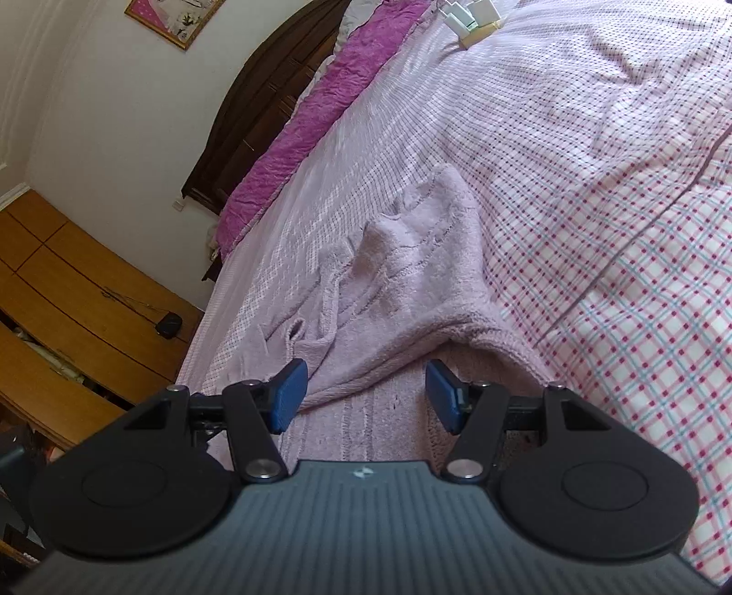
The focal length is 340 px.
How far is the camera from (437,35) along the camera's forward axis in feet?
2.926

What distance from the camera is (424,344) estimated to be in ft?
0.618

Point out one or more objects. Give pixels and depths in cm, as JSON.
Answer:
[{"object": "sweater", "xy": [411, 274], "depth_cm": 24.7}, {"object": "pink checked sheet", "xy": [618, 229], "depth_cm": 12.4}]

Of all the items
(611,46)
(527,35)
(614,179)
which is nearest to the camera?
(614,179)

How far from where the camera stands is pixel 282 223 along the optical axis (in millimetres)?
895

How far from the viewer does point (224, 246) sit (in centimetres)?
169.1

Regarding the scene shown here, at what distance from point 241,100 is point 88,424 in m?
2.261

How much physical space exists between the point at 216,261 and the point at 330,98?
4.136ft

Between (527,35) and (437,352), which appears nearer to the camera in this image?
(437,352)

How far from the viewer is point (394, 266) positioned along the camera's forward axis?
267mm

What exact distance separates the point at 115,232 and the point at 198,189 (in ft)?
3.115

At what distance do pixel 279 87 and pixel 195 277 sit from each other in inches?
65.61

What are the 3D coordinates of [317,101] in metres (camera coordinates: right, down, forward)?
(-0.231, -0.876, 1.450)

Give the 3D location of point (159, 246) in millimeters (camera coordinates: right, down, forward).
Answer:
(-1687, -325, 2422)

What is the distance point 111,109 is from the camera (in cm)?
172.5

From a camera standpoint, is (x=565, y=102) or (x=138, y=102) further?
(x=138, y=102)

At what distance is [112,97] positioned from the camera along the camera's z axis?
5.493 feet

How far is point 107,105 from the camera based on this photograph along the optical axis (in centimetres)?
169.9
